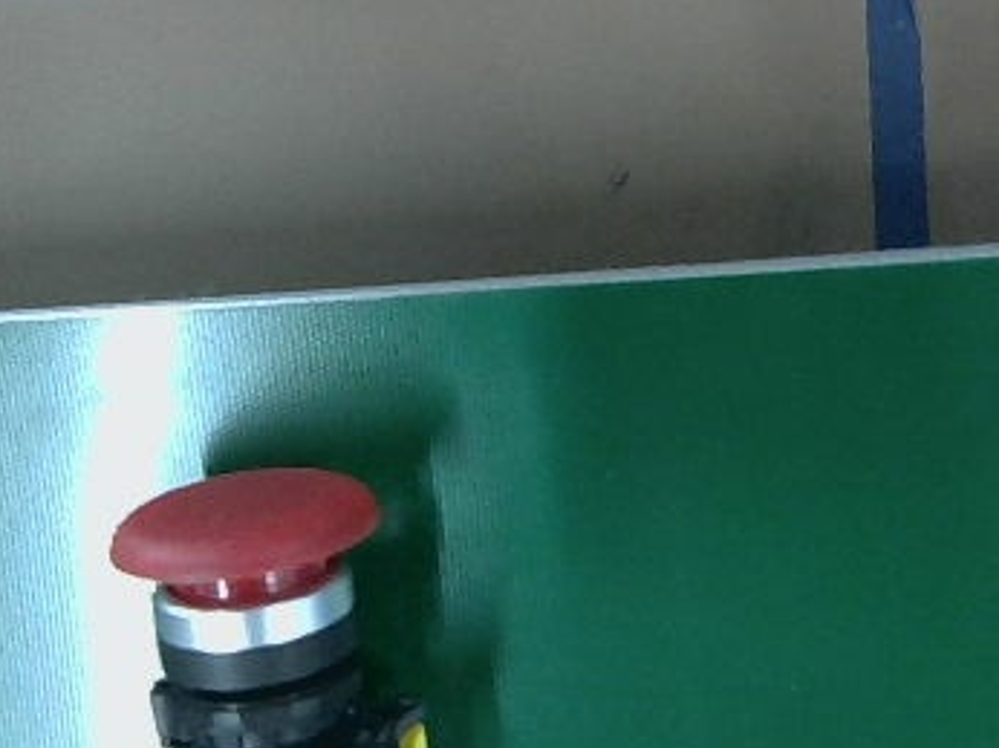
How long is the red-capped button at (249, 538), measured along its longest visible side (centimetres)? Number only.
Answer: 3.9
How wide should I open the fingers to get around the red-capped button at (249, 538) (centimetres)? Number only.
Answer: 2.1
Where along the depth axis is the red-capped button at (249, 538), counting from the camera (centimetres)? Number only.
Answer: 19.2
